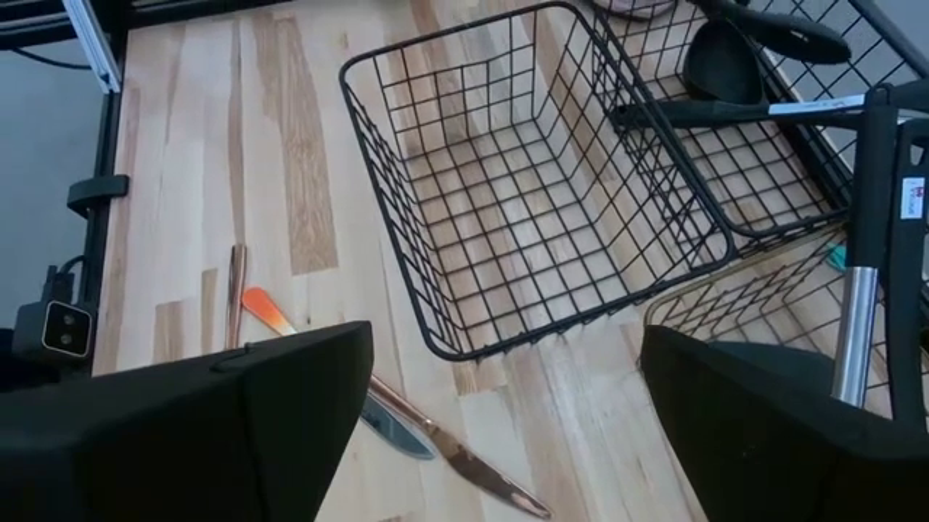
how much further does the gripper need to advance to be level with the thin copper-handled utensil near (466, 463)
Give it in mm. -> Approx. 205mm.
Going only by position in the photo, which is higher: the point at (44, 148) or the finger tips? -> The point at (44, 148).
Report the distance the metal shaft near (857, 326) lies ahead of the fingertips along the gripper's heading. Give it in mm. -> Approx. 188mm.
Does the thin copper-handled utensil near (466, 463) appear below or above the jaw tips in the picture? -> Below.
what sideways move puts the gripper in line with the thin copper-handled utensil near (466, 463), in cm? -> Left by 1.0cm.
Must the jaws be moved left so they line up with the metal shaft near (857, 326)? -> No.
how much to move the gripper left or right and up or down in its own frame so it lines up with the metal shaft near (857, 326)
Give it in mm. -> Right by 256mm, down by 96mm.
